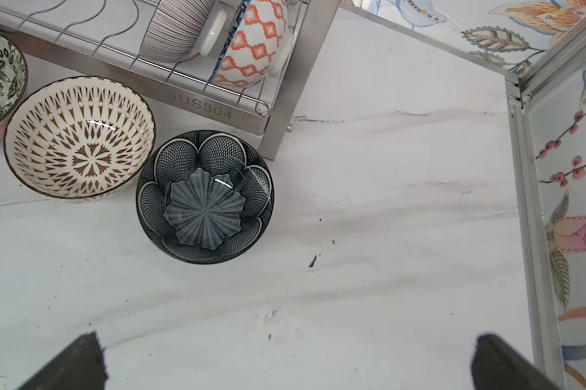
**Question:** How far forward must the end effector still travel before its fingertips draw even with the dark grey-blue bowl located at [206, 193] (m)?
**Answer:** 0.241 m in the pointing direction.

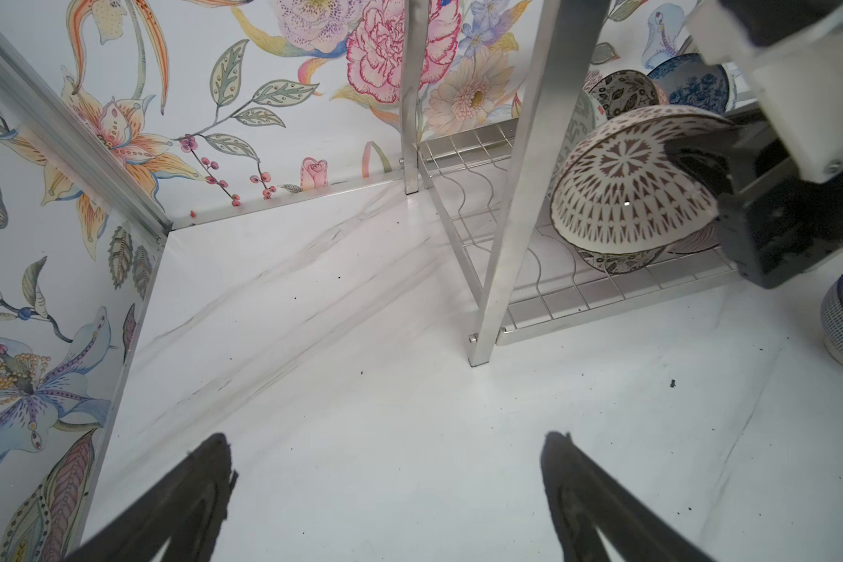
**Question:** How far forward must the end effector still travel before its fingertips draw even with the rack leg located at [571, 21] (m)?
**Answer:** 0.069 m in the pointing direction.

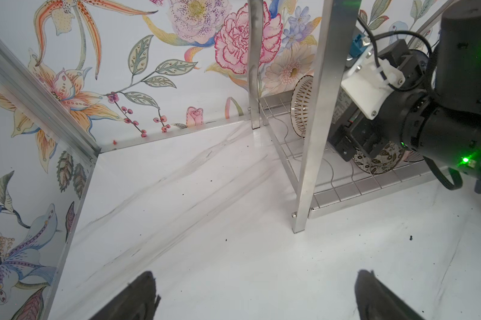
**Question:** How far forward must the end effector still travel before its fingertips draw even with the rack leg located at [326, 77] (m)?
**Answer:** 0.098 m in the pointing direction.

